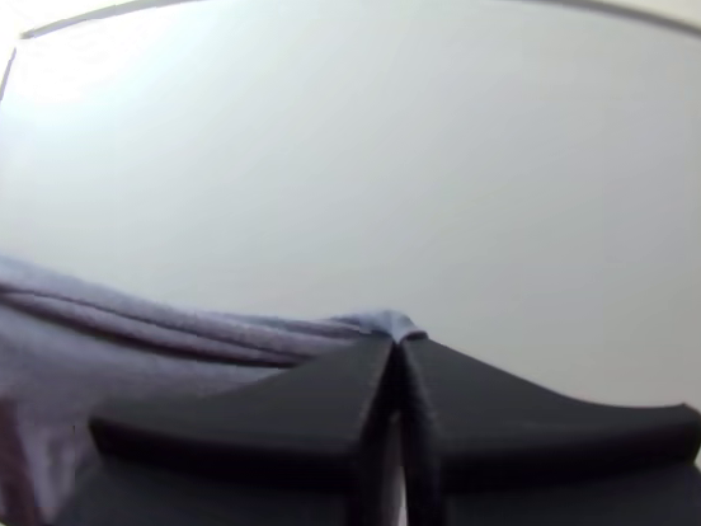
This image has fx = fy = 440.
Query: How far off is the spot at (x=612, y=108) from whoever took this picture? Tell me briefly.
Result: Depth: 60.0 centimetres.
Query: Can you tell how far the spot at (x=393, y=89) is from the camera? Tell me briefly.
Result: The depth is 67.4 centimetres.
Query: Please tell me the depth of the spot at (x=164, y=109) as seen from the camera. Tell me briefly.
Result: The spot at (x=164, y=109) sits about 76.4 centimetres away.
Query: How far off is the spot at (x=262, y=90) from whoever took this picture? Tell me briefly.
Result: Close to 72.1 centimetres.
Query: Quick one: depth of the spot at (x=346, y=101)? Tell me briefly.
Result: Roughly 69.0 centimetres from the viewpoint.
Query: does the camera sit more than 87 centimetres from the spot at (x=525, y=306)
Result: No.
